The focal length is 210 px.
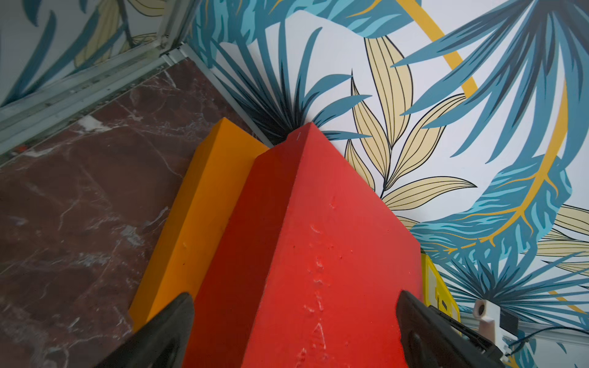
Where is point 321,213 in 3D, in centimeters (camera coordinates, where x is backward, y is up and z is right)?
(-22.2, -3.0, 3.0)

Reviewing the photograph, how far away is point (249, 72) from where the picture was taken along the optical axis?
42.6 centimetres

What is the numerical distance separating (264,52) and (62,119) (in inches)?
12.42

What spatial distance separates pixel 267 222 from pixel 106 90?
0.335 metres

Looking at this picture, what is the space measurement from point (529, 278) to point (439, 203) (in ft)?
1.132

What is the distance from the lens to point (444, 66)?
30.8 centimetres

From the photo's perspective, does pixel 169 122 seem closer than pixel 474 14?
No

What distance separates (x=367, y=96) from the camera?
376 millimetres

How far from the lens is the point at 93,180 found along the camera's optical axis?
274mm

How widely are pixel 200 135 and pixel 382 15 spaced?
13.57 inches

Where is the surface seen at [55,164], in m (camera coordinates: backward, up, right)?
(-0.253, 0.021, -0.293)

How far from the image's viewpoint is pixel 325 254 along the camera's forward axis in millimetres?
214

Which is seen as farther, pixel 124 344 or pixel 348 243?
pixel 348 243

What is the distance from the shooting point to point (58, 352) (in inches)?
8.89

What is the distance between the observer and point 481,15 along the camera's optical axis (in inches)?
10.19

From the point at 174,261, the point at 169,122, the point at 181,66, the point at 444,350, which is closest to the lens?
the point at 444,350

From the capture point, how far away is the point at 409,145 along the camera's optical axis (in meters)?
0.414
